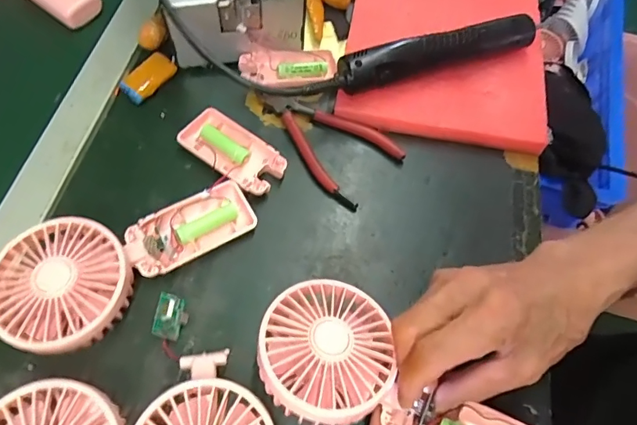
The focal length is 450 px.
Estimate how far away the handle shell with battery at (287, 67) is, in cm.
44.3
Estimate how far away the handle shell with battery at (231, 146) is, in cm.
40.2
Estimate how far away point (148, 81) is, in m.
0.423
